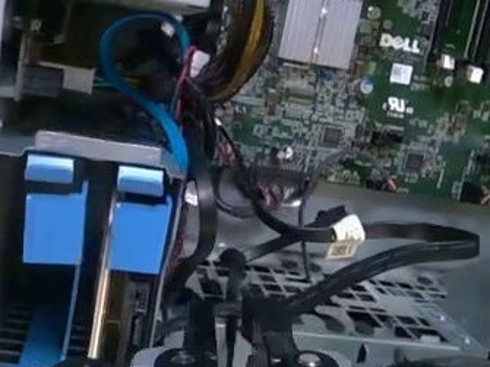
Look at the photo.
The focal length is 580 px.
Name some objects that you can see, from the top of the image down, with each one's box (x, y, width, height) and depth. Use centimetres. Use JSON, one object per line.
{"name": "blue cable", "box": [99, 12, 91, 162], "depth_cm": 25.3}
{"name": "black cable", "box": [165, 127, 53, 174], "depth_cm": 25.3}
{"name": "black cable", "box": [214, 168, 42, 51], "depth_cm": 35.4}
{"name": "black cable", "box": [243, 205, 105, 58], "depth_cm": 33.2}

